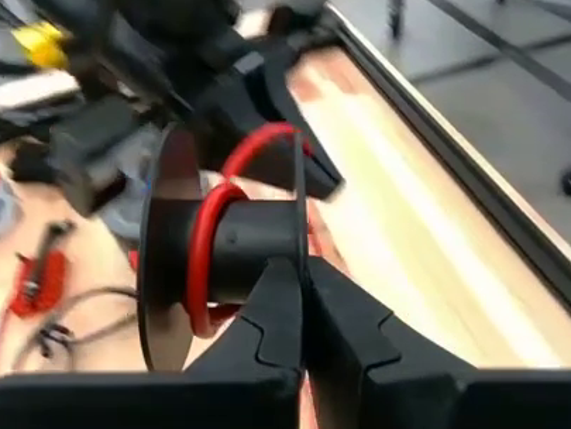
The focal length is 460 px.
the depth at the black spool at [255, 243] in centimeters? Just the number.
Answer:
11.4
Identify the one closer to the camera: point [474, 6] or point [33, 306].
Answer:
point [33, 306]
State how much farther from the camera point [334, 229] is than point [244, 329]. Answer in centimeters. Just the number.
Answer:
38.8
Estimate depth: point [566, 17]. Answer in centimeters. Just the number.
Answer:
131.9
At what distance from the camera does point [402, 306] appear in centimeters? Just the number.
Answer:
39.1
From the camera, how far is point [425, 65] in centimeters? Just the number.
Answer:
205.1
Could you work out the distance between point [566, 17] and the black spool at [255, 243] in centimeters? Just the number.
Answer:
154.8
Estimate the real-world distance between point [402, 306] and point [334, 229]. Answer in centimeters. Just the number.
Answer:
10.3
